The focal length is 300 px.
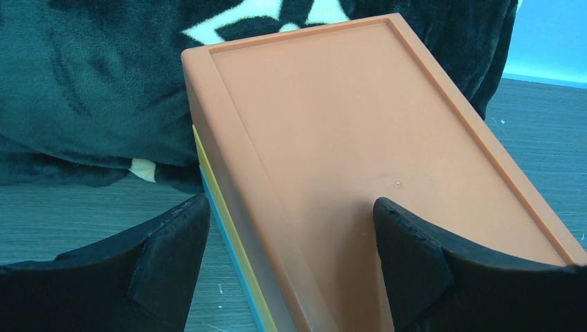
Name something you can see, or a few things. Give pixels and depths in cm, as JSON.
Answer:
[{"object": "orange box", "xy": [360, 138], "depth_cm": 16.4}]

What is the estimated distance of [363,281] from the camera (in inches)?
5.19

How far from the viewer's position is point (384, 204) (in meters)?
0.131

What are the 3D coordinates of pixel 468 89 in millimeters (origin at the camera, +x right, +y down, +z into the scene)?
(182, -81, 307)

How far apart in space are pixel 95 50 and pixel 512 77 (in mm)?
677

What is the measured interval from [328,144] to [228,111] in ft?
0.181

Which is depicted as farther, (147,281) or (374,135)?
(374,135)

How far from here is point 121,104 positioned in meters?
0.243

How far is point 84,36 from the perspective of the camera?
21.4 cm

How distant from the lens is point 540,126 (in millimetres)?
527

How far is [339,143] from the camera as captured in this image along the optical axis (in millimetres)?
160

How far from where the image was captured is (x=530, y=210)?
15.9cm

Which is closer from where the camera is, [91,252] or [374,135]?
[91,252]

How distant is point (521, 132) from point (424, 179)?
483 mm

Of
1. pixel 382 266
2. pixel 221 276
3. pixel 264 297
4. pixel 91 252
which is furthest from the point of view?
pixel 221 276

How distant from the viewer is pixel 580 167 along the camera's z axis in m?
0.501

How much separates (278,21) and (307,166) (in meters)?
0.150

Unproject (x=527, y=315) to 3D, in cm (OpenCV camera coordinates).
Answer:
(4.3, 2.7, 5.4)
